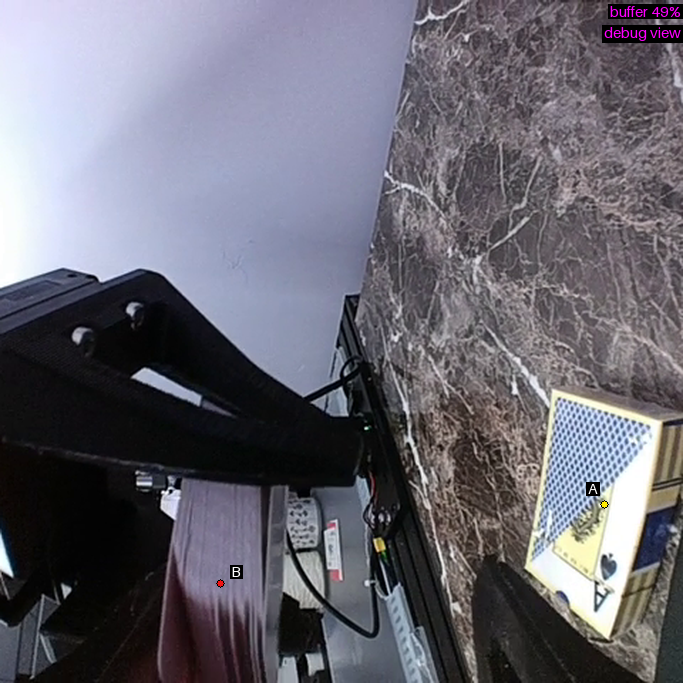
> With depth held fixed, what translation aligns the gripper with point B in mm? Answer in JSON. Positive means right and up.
{"right_mm": -18, "up_mm": 21}
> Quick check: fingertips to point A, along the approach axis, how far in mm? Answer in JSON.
{"value_mm": 56}
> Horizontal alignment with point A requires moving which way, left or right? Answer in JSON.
{"value": "right"}
